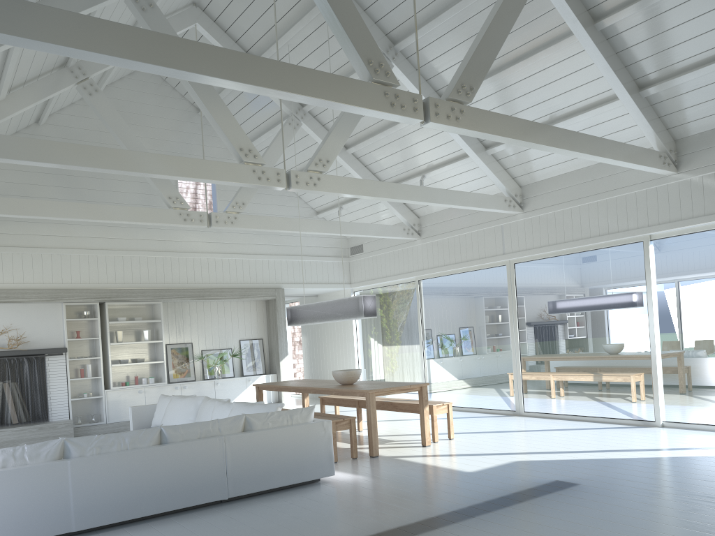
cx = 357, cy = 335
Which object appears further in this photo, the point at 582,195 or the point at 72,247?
the point at 72,247

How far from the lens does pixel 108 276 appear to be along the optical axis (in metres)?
10.2

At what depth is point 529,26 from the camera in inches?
271

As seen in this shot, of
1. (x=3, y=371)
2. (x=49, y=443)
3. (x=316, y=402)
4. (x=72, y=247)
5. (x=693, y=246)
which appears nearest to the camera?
(x=49, y=443)

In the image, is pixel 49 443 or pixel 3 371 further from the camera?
pixel 3 371

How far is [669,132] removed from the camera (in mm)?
7306

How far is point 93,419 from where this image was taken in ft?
33.2

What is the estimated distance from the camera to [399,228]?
10.9m

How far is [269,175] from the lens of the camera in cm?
678

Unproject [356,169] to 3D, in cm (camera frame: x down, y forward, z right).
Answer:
(-280, 1036, -2)

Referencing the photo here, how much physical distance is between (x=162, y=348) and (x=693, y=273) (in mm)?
8221

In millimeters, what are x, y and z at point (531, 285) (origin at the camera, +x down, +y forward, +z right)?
(-756, 9228, 2601)

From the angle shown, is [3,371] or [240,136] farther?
[3,371]

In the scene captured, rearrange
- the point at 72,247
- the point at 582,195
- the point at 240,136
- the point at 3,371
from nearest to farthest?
the point at 240,136 < the point at 582,195 < the point at 3,371 < the point at 72,247

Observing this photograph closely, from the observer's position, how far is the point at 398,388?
711cm

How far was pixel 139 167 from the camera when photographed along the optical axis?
5964 mm

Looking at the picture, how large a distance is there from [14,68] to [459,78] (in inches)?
189

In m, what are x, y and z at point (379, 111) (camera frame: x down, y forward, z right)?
(-1.73, 4.75, 0.17)

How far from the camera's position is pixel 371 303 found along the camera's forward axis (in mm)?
7523

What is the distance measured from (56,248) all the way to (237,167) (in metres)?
4.71

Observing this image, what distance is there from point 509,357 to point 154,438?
243 inches

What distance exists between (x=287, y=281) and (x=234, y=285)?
114 cm

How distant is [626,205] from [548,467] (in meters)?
3.94
